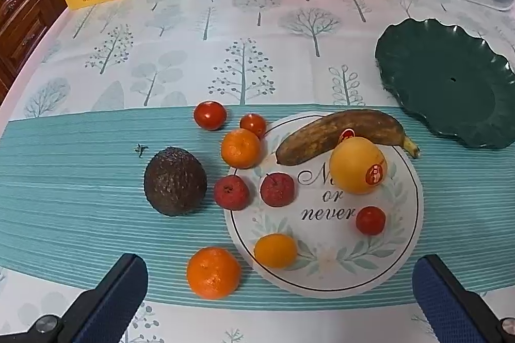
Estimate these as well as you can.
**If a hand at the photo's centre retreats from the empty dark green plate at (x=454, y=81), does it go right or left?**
left

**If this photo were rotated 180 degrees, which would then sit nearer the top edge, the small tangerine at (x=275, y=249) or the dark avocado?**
the small tangerine

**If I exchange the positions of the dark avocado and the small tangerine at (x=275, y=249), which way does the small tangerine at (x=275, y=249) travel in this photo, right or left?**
left

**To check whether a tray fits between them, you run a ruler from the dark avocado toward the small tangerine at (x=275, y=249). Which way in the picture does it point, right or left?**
right

